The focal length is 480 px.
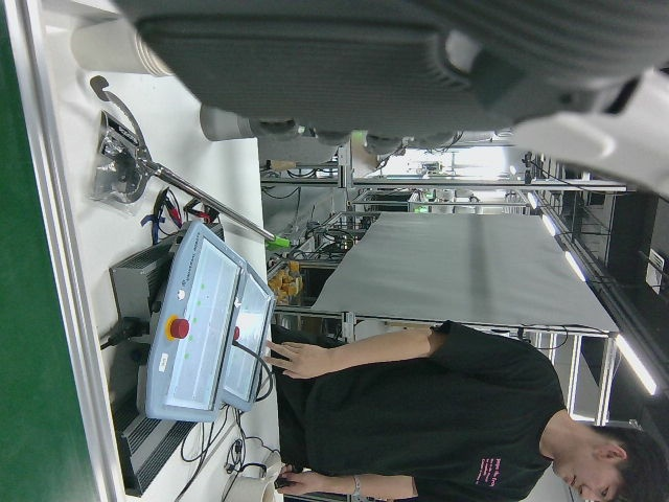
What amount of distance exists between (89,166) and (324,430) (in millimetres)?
901

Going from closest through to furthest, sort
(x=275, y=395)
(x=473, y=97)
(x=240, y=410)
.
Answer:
(x=473, y=97) → (x=240, y=410) → (x=275, y=395)

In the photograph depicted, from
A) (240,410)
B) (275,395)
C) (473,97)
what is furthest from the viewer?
(275,395)

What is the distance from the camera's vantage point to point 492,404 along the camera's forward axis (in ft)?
3.823

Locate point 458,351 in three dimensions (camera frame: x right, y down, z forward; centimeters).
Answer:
(29.6, 24.9, 117.1)

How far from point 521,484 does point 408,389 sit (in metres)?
0.349

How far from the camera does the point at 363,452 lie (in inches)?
48.53

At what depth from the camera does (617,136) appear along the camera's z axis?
0.088m

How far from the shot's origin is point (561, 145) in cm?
9.5

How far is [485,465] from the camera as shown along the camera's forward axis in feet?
3.813

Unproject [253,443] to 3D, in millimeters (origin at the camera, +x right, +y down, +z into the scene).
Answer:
(-209, 494, 1224)

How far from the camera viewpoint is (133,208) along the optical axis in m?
0.754

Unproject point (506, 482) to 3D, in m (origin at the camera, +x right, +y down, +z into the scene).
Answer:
(0.412, 0.565, 1.167)

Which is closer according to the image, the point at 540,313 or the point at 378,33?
the point at 378,33

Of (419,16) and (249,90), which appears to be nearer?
(419,16)

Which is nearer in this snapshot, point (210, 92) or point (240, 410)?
point (210, 92)

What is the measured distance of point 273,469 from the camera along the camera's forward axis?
1.288 m

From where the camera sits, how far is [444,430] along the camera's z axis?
46.38 inches

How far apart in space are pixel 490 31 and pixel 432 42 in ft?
0.035

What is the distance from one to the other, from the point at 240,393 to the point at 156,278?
1.175 feet

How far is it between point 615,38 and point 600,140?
0.025m

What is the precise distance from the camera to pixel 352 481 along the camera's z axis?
4.193 feet
